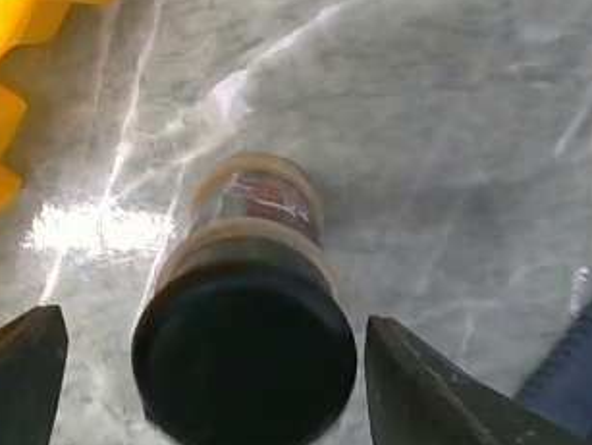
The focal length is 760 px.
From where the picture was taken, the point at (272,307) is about 5.1 inches away.
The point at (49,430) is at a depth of 5.4 inches.
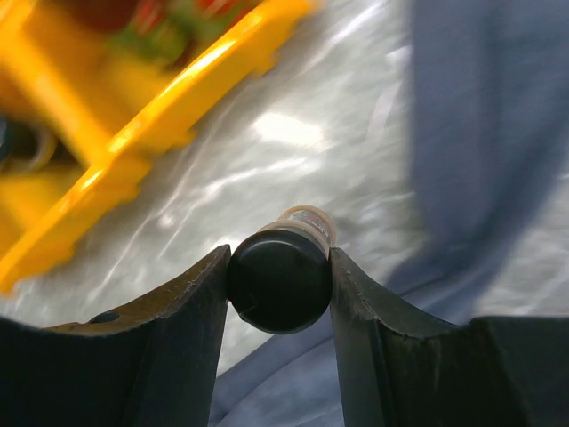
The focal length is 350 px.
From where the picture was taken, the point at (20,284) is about 13.5 inches away.
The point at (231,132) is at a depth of 11.7 inches.
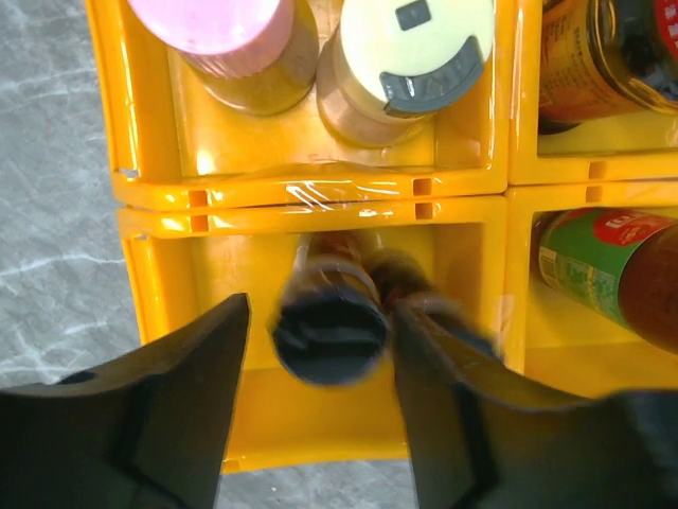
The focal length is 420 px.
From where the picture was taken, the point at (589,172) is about 6.4 inches away.
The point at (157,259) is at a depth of 8.0 inches.
